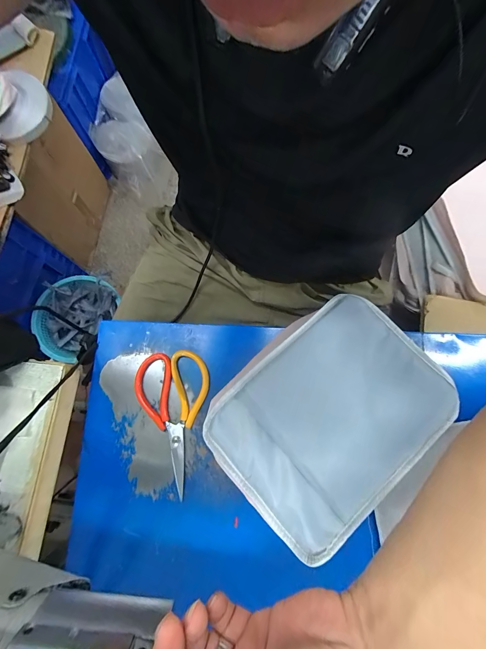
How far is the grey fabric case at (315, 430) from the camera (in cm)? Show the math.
Opposite edges: (409, 339), (248, 501)
Real size ≈ 32.4 cm
Size in pixels = √((409 − 248)² + (501 − 339)²) = 228 px
Focal length ≈ 290 px
Depth = focal length × real size ÷ size in pixels = 290 × 32.4 ÷ 228 = 41.2 cm
